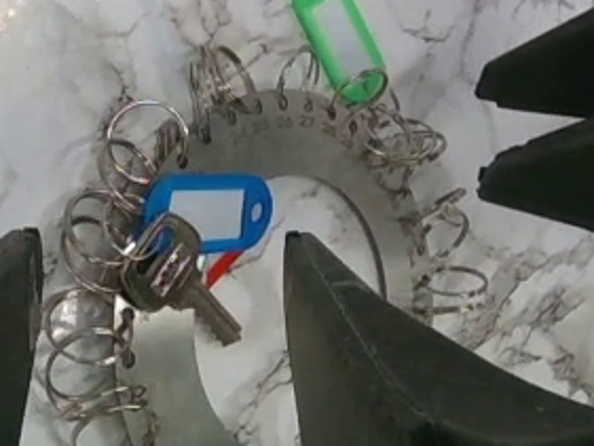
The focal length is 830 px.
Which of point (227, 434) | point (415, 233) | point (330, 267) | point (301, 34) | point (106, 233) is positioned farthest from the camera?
point (415, 233)

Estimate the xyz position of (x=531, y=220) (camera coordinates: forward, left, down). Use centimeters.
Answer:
(36.6, -9.8, -0.2)

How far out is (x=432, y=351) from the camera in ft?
0.310

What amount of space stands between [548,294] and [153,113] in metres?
0.213

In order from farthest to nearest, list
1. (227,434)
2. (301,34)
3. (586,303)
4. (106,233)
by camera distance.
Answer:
1. (586,303)
2. (301,34)
3. (227,434)
4. (106,233)

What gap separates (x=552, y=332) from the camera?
1.228ft

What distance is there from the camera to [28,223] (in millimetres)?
205

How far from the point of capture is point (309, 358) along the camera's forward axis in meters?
0.117

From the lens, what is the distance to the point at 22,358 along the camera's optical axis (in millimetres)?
128

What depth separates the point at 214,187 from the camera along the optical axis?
230 millimetres

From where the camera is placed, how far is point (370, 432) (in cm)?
7.9

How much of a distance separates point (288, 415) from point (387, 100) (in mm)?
115

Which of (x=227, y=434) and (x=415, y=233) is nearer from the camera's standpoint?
(x=227, y=434)

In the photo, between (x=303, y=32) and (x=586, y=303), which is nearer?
(x=303, y=32)

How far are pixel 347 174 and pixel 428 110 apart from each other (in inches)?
2.21

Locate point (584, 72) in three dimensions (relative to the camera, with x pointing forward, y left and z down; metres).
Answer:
(0.237, -0.079, -0.042)

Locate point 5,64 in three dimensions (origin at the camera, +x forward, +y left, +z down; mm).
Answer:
(201, 74, -40)

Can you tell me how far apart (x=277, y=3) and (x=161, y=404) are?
131mm

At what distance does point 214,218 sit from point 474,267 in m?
0.141

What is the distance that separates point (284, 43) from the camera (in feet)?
0.881

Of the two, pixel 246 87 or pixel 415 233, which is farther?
pixel 415 233

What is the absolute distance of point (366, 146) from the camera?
289mm
